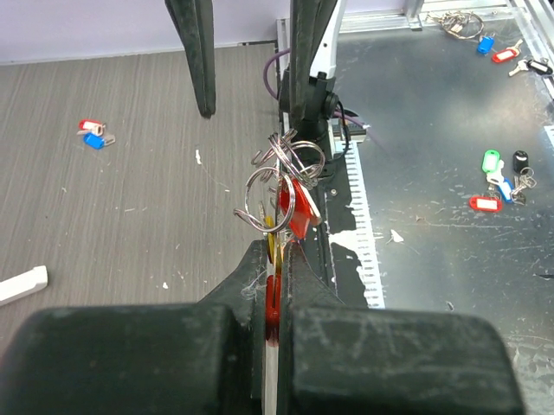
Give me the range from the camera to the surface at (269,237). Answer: 12.8 cm.
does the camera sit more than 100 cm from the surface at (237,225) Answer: No.
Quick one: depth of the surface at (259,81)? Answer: 68.5 cm.
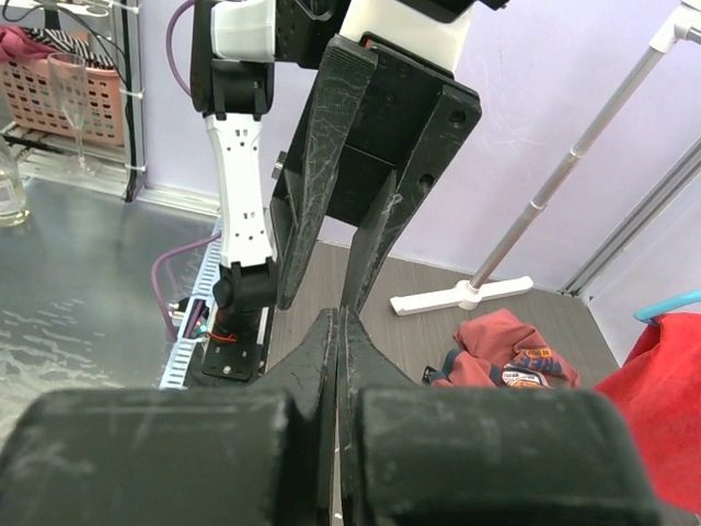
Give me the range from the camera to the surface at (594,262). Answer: 98.7 cm.
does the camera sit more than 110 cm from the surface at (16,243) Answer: No.
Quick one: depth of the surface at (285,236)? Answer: 22.7 cm.
